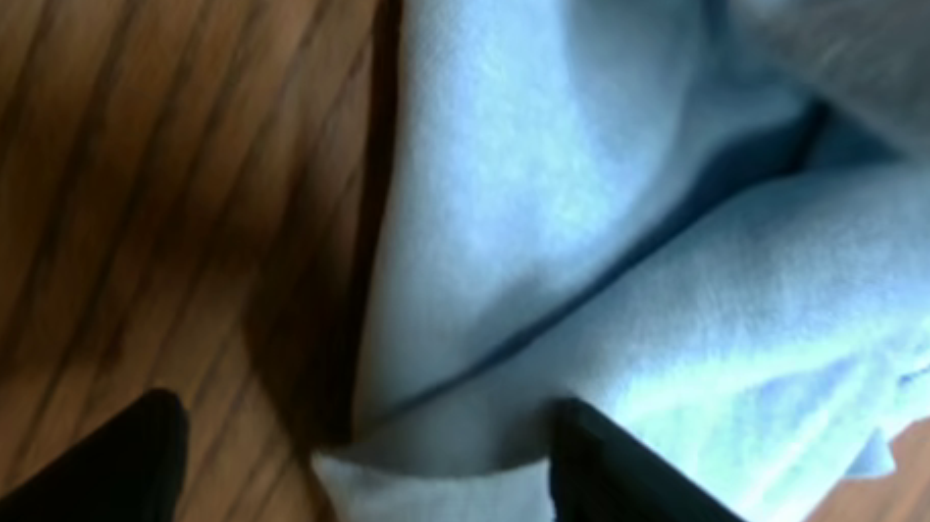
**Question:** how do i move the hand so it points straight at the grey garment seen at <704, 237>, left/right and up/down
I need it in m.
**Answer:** Translate 0.056 metres to the right and 0.017 metres up.

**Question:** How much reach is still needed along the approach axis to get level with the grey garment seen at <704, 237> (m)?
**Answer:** Roughly 0.025 metres ahead of the tips.

